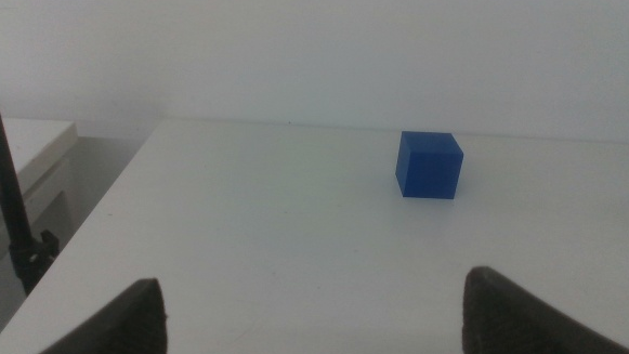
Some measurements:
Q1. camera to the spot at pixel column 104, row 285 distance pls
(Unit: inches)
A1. 14.4 in.

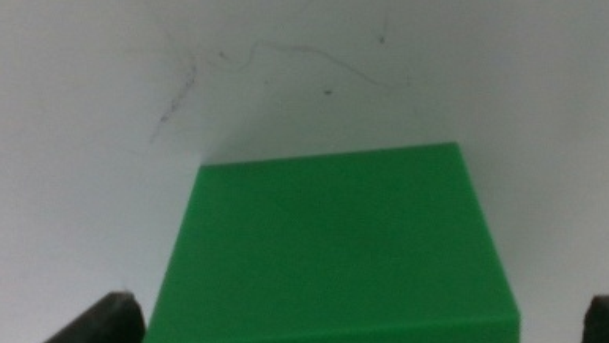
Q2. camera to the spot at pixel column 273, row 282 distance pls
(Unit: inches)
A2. 3.9 in.

